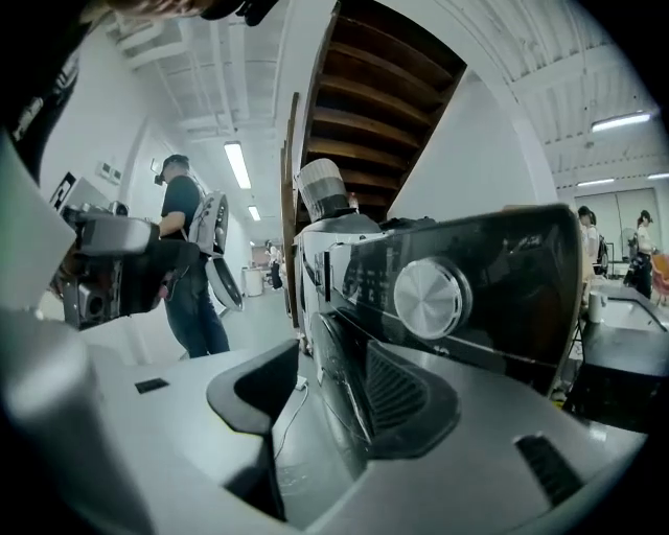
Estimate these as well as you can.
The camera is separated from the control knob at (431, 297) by 114 millimeters.
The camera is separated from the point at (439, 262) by 112 millimeters.
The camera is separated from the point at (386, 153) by 1447 millimeters.
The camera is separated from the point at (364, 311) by 218 millimeters.
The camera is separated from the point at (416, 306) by 135 millimeters.
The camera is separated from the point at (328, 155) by 1286 millimeters.
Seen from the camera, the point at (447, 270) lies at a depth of 104 millimeters.
